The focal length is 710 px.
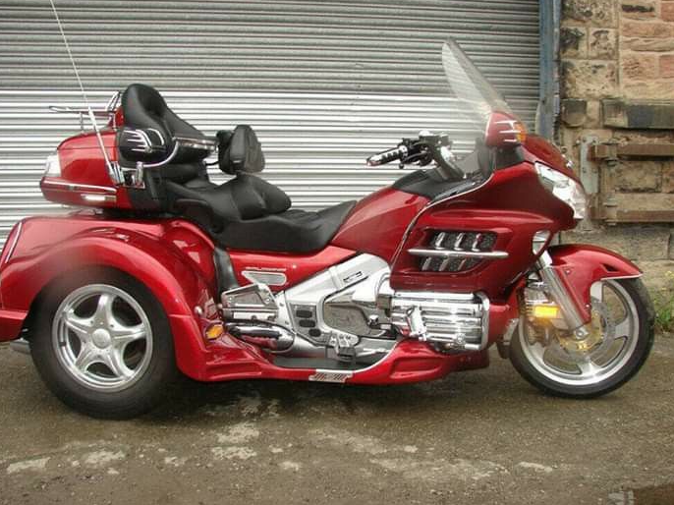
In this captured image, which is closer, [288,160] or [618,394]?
[618,394]

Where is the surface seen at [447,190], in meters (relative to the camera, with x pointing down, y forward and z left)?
(-0.30, 3.37, -0.52)

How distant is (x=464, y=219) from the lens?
3.36 meters

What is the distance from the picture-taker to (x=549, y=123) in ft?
18.7

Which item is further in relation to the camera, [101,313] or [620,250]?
[620,250]

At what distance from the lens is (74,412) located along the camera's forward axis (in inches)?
141

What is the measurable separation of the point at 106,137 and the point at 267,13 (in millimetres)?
2465

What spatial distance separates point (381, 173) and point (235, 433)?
3.02m

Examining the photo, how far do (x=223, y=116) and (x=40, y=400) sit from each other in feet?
8.69

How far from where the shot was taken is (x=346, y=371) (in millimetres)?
3420

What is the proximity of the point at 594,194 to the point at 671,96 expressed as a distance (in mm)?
1044

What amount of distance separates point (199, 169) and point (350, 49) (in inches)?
92.6

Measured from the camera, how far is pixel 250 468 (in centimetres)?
300

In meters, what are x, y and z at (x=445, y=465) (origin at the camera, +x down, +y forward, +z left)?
(0.91, 3.03, -0.46)

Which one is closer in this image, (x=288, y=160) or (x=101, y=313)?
(x=101, y=313)

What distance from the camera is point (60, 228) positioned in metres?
3.56

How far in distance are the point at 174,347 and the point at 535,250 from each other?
1.81 meters

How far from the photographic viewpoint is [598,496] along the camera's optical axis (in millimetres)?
2773

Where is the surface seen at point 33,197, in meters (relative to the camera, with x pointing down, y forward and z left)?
(-0.42, 5.43, 2.33)

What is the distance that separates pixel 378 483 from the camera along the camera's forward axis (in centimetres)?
286

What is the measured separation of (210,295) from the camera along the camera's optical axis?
3591mm
